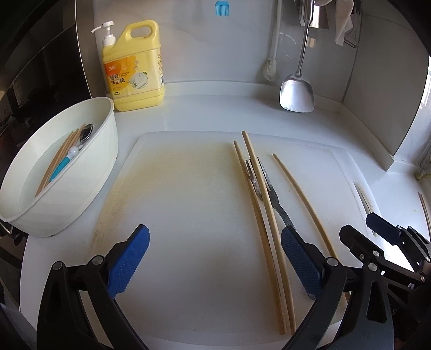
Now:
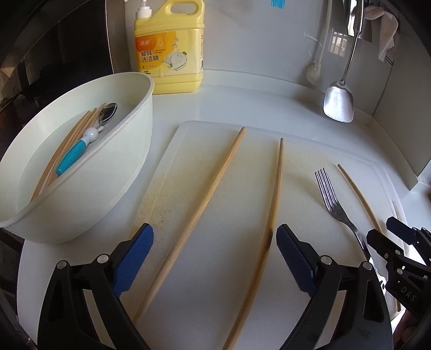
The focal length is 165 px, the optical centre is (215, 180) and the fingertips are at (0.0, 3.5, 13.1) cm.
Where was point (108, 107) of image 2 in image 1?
[86, 128]
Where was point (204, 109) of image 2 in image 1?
[169, 119]
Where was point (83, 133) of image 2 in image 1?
[68, 151]
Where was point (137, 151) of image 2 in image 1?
[104, 160]
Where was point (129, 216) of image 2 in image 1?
[100, 209]
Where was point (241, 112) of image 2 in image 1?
[201, 118]
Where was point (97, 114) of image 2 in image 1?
[78, 134]
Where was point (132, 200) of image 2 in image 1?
[103, 198]
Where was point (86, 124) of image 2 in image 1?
[70, 143]
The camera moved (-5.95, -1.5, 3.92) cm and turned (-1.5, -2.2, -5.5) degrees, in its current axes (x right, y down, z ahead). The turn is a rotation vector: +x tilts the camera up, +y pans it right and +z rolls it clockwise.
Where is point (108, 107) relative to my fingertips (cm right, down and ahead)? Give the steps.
In image 1: (86, 128)
Lens distortion: too large to triangulate
Depth ≈ 20.3 cm
Right of the camera ≈ -16.9 cm
Down from the camera ≈ -11.5 cm
Offset = (right, down, depth) - fingertips = (-16.9, -11.5, 20.3) - (0.0, 3.5, 13.1) = (-16.9, -15.0, 7.2) cm
Between the fingers? no
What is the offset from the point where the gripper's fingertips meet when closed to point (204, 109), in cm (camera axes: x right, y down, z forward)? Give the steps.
In image 1: (169, 119)
Lens distortion: too large to triangulate
Depth ≈ 26.5 cm
Right of the camera ≈ -2.0 cm
Down from the camera ≈ -12.2 cm
Offset = (right, down, depth) - fingertips = (-2.0, -12.2, 26.5) - (0.0, 3.5, 13.1) = (-2.0, -15.7, 13.4) cm
Between the fingers? no
